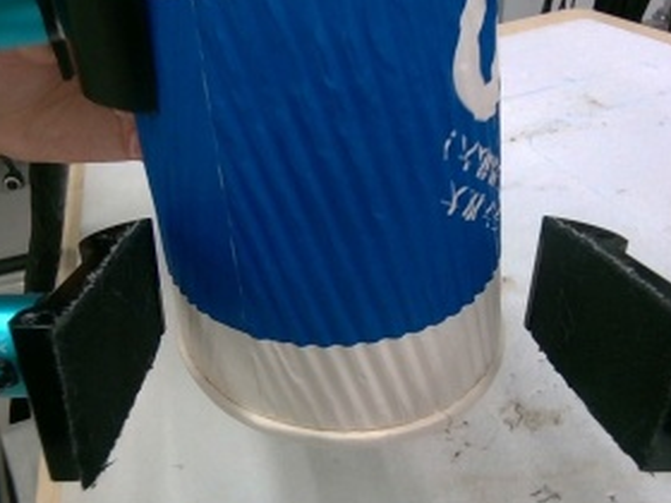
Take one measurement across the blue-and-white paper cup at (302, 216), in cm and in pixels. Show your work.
Real span ≈ 5.9 cm
Edges: (159, 216), (499, 216)
Apparent span = 499 − 159 = 340 px
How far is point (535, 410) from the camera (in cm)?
19.7
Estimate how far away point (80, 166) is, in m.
0.412
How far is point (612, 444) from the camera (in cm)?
18.3
